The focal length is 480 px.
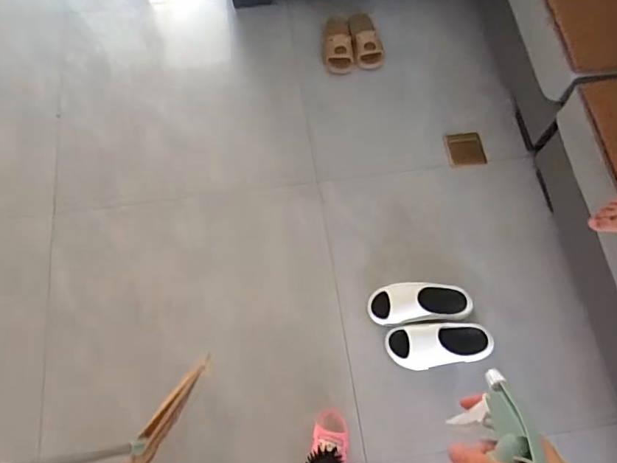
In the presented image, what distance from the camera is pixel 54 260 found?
4.630ft

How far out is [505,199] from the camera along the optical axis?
1323 mm

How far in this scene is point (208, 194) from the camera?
1.47 meters

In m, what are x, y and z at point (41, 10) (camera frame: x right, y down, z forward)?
(-0.993, -0.821, 1.800)

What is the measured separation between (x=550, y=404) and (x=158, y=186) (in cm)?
124.0

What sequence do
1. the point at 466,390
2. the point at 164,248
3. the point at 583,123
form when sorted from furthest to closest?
the point at 164,248 → the point at 466,390 → the point at 583,123

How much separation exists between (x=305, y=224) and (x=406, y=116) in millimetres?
506

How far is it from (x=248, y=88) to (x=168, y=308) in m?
0.77

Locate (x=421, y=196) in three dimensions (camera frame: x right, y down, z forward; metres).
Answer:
(0.337, -0.105, 1.423)

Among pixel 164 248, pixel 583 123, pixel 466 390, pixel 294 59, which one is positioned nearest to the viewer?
pixel 583 123

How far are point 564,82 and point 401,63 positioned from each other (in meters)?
0.60

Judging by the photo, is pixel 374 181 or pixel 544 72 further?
pixel 374 181

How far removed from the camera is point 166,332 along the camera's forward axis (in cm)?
131.2

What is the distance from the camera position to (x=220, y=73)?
64.26 inches

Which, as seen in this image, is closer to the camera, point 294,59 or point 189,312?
point 189,312

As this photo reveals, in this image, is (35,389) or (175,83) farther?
(175,83)

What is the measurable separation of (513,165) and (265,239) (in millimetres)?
791

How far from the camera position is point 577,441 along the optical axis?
113.2 centimetres

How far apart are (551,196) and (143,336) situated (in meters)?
1.20

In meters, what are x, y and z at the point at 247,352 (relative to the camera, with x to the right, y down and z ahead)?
(-0.164, 0.325, 1.275)

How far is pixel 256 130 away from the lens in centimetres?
154.8

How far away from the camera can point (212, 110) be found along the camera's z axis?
1583 mm

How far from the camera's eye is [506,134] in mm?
1508
